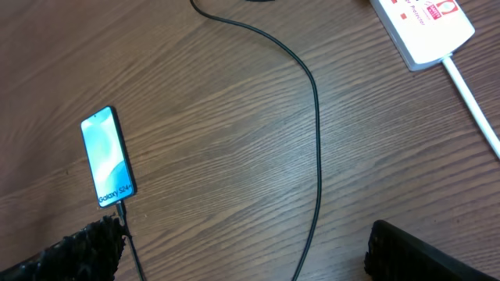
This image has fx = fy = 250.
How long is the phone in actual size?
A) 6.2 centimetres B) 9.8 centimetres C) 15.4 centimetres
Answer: C) 15.4 centimetres
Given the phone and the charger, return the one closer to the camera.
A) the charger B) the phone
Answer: A) the charger
